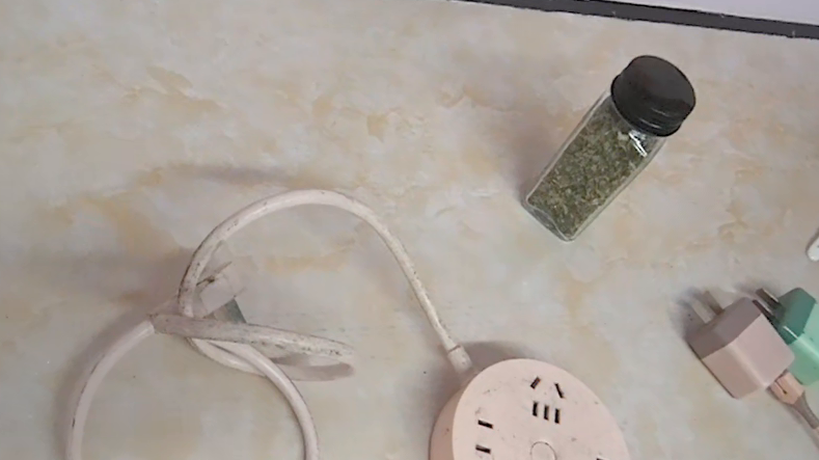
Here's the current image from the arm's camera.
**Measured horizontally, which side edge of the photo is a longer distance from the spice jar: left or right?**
left

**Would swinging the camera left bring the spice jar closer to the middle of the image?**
no

